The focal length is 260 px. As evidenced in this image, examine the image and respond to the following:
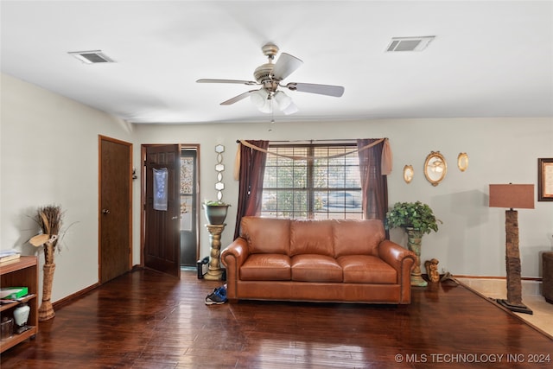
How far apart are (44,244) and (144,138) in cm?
226

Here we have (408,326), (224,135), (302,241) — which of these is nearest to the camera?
(408,326)

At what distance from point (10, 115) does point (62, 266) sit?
1783mm

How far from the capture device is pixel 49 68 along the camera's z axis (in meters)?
2.40

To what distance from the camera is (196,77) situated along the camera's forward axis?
8.44 ft

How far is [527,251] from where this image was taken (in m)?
3.99

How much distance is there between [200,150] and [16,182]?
2.32 m

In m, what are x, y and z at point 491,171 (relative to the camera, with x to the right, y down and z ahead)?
(3.34, -0.20, 4.06)

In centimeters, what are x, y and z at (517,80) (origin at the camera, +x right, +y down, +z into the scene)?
(242, -104, 263)

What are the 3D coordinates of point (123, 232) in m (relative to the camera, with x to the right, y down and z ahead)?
(-2.51, 0.78, 4.28)

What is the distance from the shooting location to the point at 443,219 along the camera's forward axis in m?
4.12

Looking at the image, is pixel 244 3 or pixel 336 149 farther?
pixel 336 149

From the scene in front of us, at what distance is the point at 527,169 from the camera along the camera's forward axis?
13.1 ft

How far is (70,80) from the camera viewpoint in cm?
268

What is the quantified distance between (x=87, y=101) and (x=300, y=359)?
3809 millimetres

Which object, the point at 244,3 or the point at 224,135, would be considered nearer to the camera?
the point at 244,3

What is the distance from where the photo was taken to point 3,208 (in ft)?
8.15

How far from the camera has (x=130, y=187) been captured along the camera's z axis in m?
4.42

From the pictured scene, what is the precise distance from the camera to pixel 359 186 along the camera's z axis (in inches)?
171

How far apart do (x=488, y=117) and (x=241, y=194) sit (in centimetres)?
405

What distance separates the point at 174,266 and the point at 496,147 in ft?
17.6

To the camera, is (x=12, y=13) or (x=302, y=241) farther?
(x=302, y=241)

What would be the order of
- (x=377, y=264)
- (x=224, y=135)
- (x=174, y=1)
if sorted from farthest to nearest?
(x=224, y=135), (x=377, y=264), (x=174, y=1)
